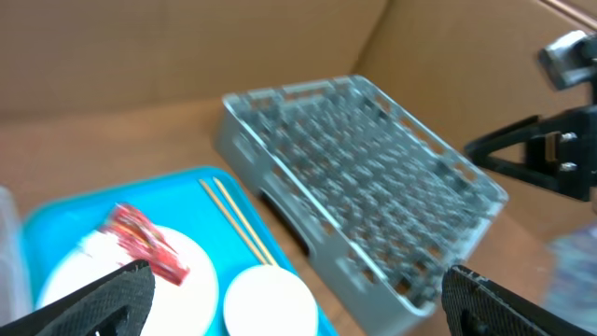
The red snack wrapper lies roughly 37.5 cm from the fingertips.
